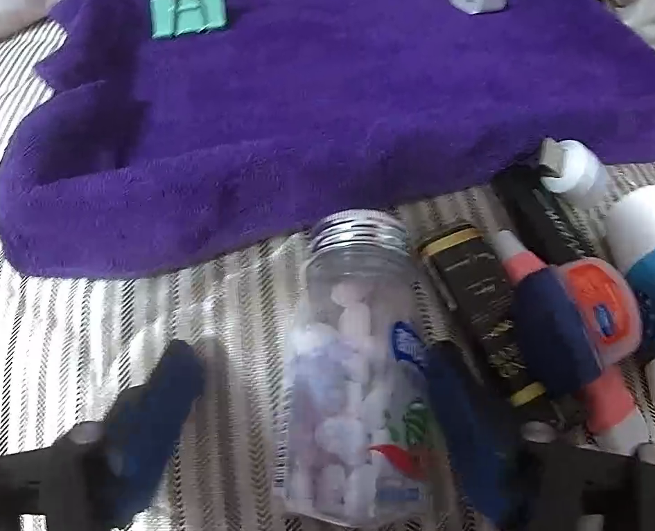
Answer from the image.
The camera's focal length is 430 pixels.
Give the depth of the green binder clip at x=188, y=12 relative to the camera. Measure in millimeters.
Roughly 201 mm.
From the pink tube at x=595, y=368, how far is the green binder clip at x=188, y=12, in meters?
Roughly 0.251 m.
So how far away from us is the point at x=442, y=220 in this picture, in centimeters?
Roughly 15.2 cm.
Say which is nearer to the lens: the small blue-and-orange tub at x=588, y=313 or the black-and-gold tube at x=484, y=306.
The small blue-and-orange tub.
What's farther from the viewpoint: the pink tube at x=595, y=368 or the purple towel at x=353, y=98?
The purple towel.
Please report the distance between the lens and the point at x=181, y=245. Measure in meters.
Roughly 0.128 m.
